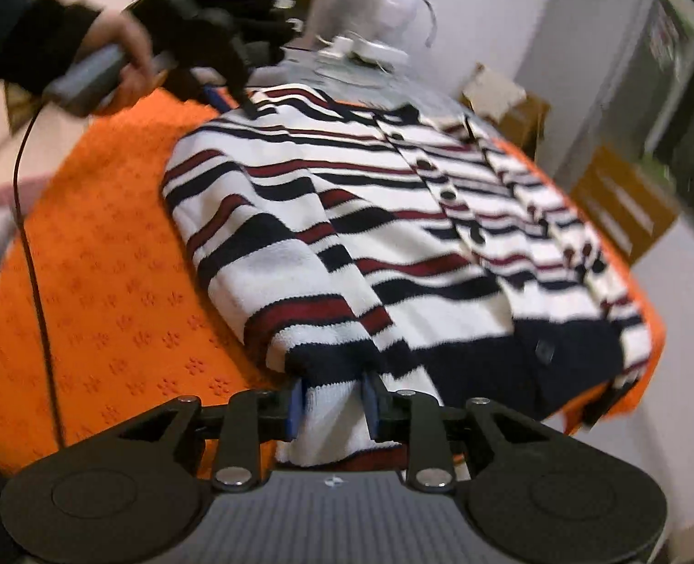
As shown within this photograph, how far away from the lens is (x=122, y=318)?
174 millimetres

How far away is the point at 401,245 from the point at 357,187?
0.090m

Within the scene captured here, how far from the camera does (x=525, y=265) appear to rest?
304 mm

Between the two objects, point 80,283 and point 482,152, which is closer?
point 80,283

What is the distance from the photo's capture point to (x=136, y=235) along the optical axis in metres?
0.221

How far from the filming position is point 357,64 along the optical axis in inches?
34.40

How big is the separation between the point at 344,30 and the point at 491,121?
0.706 metres

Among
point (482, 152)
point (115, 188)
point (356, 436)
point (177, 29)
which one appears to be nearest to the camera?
point (356, 436)

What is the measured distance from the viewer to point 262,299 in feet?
0.566

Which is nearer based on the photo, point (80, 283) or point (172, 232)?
point (80, 283)

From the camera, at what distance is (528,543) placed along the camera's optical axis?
34 millimetres

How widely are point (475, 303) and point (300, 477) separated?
0.738ft

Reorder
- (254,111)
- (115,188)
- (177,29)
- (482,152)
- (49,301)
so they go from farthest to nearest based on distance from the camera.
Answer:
(482,152) → (254,111) → (115,188) → (177,29) → (49,301)

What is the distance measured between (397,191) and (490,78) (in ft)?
4.119

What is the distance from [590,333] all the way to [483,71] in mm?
1359

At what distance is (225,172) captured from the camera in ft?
0.794

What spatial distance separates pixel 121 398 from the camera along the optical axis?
0.144 m

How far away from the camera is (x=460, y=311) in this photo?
24.1 centimetres

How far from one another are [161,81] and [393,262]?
25.8 centimetres

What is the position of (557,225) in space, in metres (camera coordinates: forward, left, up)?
(0.408, -0.295, 0.082)

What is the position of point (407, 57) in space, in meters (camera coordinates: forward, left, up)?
(0.852, -0.185, 0.674)

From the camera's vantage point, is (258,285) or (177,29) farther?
(177,29)

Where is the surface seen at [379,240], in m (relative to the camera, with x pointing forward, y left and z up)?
(0.274, -0.026, 0.033)
